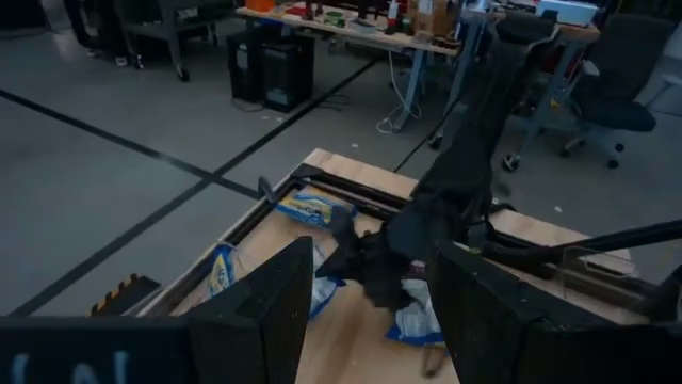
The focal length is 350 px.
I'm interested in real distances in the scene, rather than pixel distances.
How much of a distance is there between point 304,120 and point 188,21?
163.0 cm

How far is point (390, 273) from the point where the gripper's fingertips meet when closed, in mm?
351

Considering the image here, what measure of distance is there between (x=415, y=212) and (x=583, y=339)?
0.346 metres

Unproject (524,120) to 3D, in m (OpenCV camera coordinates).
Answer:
(1.576, -0.657, 2.979)

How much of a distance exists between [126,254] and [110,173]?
0.760 meters

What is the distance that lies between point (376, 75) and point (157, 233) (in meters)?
3.049

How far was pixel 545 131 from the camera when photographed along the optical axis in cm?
316.2

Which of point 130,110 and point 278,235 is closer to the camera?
point 278,235

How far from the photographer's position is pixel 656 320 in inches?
22.02

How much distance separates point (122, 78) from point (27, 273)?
7.879 feet

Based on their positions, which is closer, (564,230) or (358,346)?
(358,346)

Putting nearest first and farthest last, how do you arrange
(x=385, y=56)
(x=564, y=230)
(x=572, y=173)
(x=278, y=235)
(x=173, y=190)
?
(x=278, y=235) < (x=564, y=230) < (x=173, y=190) < (x=572, y=173) < (x=385, y=56)

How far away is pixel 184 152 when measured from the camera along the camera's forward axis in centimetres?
240.3

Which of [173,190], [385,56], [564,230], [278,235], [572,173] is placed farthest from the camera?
[385,56]

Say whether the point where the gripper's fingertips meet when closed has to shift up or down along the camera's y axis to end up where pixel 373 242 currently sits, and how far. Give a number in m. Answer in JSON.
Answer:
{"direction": "down", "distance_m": 0.045}

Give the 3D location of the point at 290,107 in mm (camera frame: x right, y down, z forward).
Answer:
(-474, -790, 3085)

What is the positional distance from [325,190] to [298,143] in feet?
6.305

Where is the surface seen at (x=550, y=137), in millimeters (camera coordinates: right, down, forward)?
(1867, -528, 3090)

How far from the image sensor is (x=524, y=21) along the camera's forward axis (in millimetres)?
465

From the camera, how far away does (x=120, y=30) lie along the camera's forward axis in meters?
3.369

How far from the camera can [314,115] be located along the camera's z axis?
9.988 ft

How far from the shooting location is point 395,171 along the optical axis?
245.3 centimetres

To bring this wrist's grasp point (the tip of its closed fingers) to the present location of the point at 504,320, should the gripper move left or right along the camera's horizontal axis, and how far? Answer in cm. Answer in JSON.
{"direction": "right", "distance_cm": 2.0}

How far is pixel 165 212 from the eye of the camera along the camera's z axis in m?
1.920

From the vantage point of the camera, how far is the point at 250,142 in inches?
101.67

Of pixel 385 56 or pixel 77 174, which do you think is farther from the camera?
pixel 385 56

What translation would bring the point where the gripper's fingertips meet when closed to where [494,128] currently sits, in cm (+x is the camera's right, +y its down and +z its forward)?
(18.4, -10.5, 33.0)
